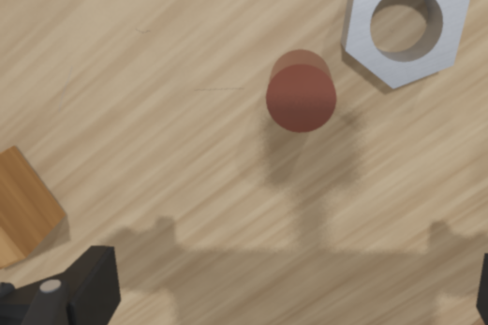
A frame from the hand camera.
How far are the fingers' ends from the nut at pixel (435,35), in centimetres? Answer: 9.6
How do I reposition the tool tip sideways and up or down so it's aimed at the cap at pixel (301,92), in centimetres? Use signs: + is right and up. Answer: (0.0, 4.9)
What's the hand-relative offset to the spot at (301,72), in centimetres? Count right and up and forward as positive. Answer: (0.0, 5.6, 3.4)
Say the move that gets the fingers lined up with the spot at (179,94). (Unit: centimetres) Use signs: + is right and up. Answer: (-4.8, 4.2)
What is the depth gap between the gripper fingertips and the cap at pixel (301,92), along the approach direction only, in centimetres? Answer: 3.5
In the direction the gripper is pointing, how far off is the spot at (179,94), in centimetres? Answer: 6.4
